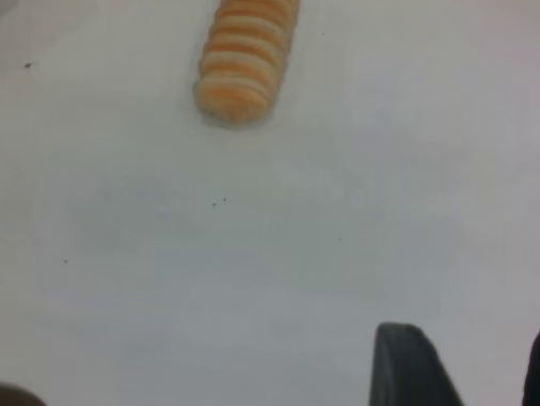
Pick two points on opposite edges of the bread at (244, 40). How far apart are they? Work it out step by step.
Real size ≈ 6.3 cm
Endpoints: (209, 30), (288, 54)
Apparent size = √((288 − 209)² + (54 − 30)²) = 83 px
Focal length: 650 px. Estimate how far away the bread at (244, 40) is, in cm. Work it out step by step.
Depth = focal length × real size / apparent size = 650 × 6.3 / 83 = 49.3 cm
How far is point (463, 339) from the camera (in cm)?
43.0
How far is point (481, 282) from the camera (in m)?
0.448
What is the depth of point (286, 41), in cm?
50.3
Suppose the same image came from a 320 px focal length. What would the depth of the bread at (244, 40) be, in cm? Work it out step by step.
Depth = focal length × real size / apparent size = 320 × 6.3 / 83 = 24.3 cm
